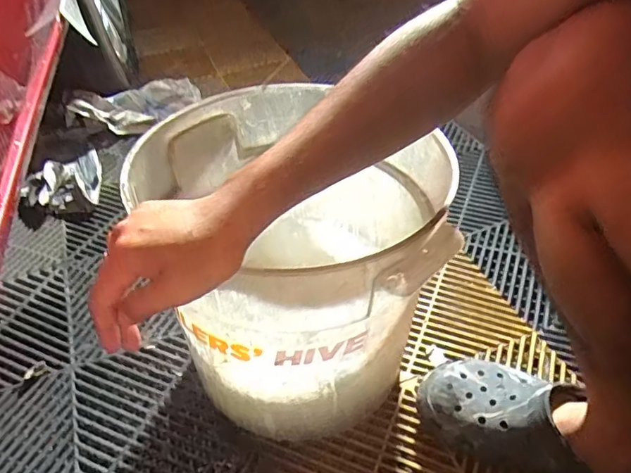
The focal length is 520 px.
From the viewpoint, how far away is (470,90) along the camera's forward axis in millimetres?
401

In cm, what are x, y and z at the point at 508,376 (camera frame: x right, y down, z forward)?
(22.1, 16.2, 59.4)

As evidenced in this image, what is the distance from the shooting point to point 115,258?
34.6 centimetres

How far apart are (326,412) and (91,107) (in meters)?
0.761

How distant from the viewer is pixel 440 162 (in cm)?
51.1

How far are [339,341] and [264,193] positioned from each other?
16.6cm

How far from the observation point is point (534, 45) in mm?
319

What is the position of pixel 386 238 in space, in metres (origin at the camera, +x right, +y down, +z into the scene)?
(0.090, 0.003, 0.656)

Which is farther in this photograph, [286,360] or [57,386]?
[57,386]

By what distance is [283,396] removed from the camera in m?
0.515

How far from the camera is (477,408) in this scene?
0.563m

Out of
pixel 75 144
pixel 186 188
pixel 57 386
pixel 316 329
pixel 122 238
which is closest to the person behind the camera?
pixel 122 238

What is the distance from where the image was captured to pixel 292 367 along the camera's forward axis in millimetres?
476

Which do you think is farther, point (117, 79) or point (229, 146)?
point (117, 79)

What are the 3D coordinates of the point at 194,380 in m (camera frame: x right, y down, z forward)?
(-0.154, 0.183, 0.656)

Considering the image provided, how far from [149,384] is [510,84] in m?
0.548

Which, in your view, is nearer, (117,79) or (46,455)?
(46,455)

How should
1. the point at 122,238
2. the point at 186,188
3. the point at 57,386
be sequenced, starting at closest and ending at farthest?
the point at 122,238 → the point at 186,188 → the point at 57,386

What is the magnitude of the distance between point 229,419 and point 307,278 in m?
0.301

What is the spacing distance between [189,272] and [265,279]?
57 millimetres

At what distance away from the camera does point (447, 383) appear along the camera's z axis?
0.581m

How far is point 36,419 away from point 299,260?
0.373 m

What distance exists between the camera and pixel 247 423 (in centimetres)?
58.1
